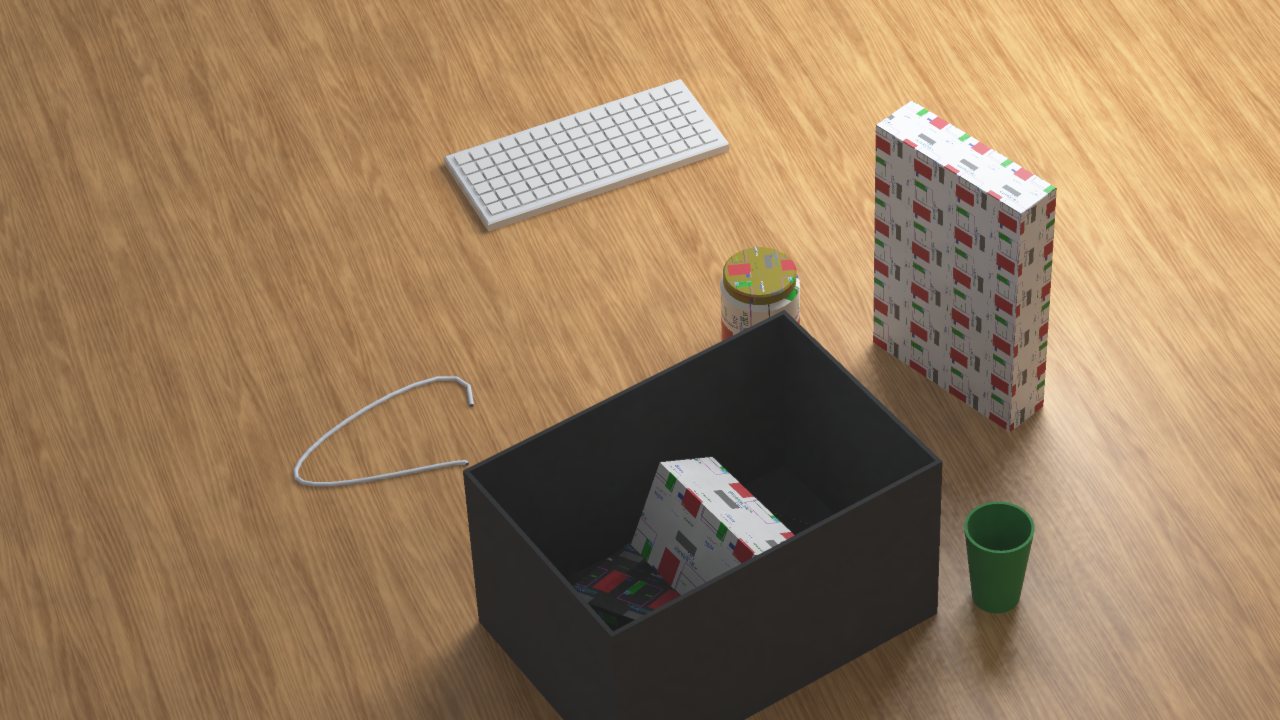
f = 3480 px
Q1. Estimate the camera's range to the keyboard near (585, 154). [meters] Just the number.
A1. 3.98

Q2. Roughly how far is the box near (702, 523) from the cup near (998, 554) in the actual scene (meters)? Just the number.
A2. 0.29

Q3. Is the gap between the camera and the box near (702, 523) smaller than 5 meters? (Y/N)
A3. Y.

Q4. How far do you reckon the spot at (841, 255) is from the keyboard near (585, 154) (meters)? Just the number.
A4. 0.33

